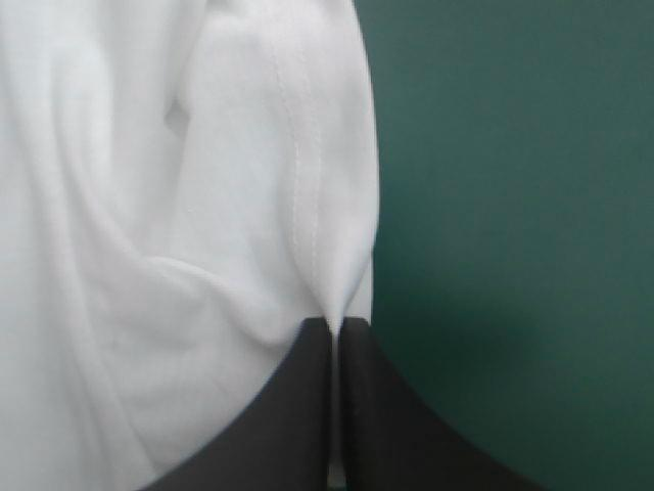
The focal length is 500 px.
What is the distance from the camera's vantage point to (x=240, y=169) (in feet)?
0.45

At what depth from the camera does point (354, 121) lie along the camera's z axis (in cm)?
13.9

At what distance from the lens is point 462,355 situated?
0.15 metres

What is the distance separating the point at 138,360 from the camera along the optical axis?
138 mm

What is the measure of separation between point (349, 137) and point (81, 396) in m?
0.10

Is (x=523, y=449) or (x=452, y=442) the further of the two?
(x=523, y=449)

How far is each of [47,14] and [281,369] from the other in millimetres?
121

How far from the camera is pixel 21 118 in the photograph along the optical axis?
0.461 ft

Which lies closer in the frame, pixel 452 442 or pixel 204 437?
pixel 452 442

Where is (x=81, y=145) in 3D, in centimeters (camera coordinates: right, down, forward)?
(-6.7, -2.1, 14.0)

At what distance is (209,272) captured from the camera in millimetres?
137

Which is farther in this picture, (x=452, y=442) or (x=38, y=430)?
(x=38, y=430)

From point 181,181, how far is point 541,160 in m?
0.10

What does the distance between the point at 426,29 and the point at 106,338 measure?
4.89 inches

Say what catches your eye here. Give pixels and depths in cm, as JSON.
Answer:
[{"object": "sleeve", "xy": [308, 205], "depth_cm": 13.7}]

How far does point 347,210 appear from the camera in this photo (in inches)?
5.36

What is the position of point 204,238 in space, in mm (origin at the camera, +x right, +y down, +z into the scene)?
(-33, 5, 138)

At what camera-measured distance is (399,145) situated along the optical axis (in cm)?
14.7
